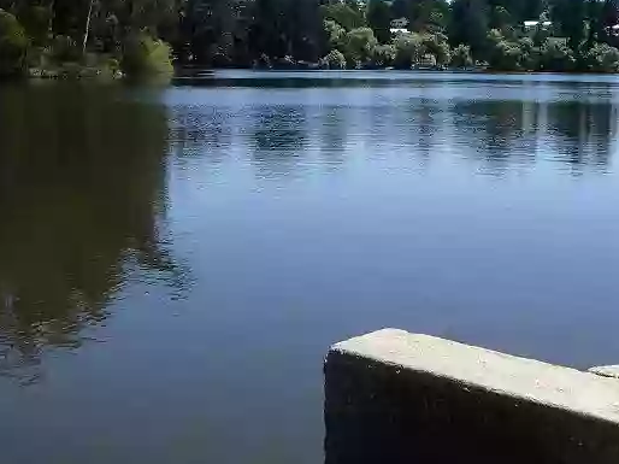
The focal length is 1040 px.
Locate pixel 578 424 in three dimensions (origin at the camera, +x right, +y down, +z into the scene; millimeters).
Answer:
(1076, 770, 4117)

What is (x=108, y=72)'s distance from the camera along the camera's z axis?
74019 millimetres

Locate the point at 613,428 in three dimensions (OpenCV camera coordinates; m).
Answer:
(1.19, 0.77, 4.02)

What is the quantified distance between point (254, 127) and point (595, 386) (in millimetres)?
27277

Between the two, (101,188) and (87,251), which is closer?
(87,251)

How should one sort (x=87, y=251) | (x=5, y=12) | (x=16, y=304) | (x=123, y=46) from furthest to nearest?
(x=123, y=46)
(x=5, y=12)
(x=87, y=251)
(x=16, y=304)

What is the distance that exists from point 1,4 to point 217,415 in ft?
222

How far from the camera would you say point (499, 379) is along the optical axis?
4480 millimetres

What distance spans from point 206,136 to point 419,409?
23172 millimetres

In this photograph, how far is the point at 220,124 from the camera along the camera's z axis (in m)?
31.9

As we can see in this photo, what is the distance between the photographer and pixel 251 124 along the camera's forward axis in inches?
1272

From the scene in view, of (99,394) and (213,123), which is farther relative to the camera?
(213,123)

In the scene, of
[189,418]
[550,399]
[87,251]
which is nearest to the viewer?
[550,399]

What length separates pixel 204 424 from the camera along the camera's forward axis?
668 centimetres

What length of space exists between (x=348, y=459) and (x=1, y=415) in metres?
2.88

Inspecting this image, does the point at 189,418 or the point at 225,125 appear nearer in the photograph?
the point at 189,418

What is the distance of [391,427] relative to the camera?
4801mm

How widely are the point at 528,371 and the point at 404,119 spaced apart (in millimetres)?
31713

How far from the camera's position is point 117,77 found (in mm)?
73934

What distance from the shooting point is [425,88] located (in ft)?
238

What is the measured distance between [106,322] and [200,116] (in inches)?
1068

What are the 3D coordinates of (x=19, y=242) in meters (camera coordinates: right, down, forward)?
(-3.45, 0.12, 12.61)

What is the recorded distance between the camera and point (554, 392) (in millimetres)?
4320
